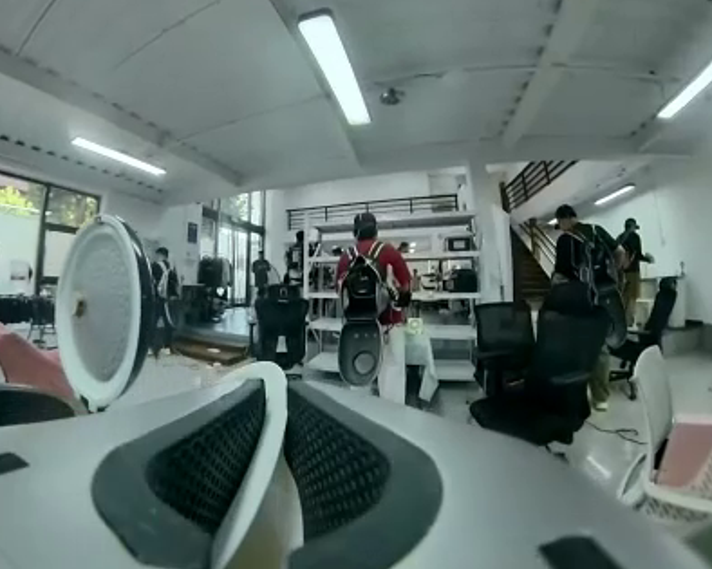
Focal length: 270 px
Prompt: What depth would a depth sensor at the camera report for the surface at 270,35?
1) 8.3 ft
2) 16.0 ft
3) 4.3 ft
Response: 3

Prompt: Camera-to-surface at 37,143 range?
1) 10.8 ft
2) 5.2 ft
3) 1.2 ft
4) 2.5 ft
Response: 2

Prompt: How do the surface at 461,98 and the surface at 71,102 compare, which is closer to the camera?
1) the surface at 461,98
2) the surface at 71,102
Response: 2

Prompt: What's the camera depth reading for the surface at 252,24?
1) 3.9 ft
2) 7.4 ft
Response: 1

